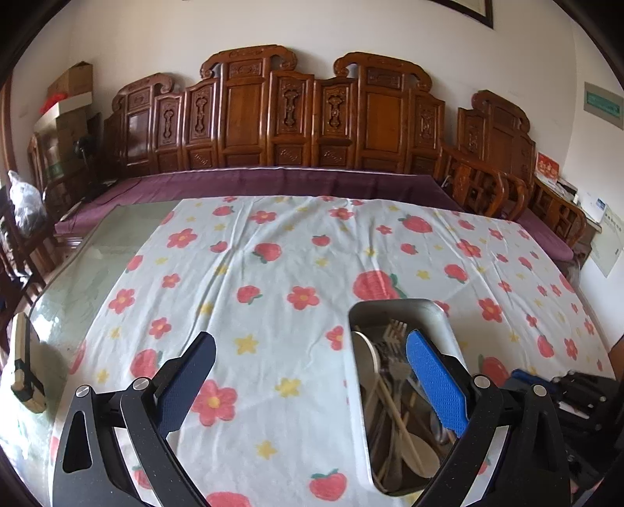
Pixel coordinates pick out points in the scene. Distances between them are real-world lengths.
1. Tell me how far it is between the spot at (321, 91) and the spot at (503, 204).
963 millimeters
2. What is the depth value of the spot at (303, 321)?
307 millimeters
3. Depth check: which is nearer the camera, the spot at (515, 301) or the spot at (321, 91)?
the spot at (515, 301)
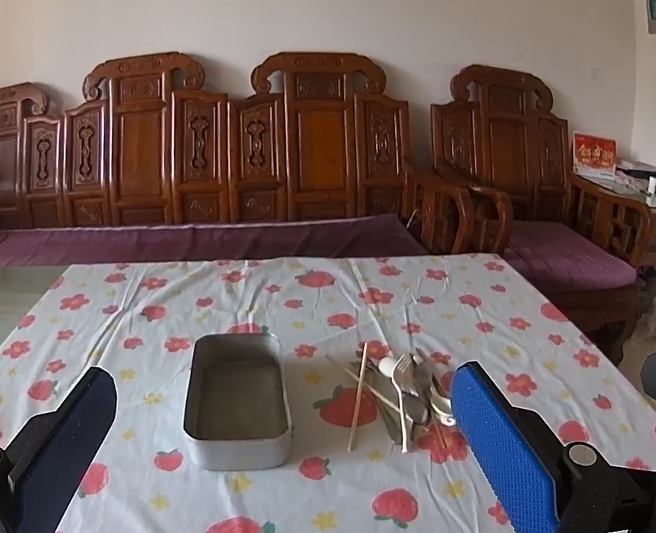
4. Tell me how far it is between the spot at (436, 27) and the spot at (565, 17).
717 millimeters
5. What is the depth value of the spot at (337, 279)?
887 millimeters
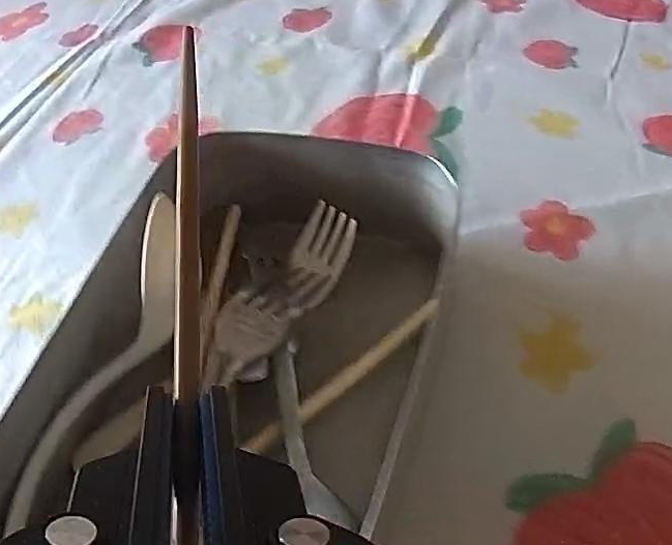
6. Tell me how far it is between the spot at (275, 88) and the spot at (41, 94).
176 millimeters
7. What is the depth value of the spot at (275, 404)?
228 millimeters
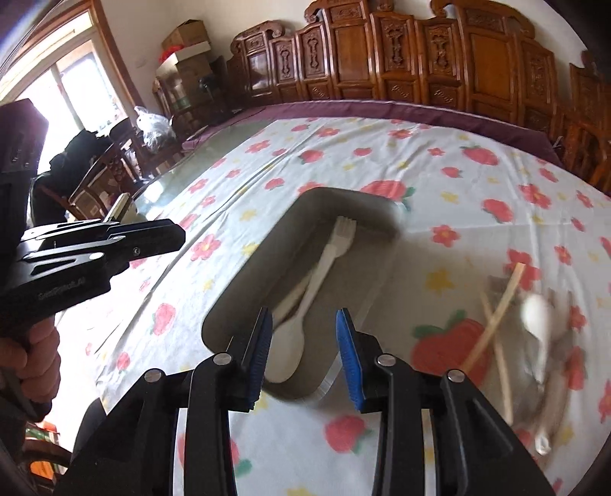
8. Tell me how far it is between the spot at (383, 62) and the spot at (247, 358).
1299 millimeters
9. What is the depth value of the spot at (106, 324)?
294 millimeters
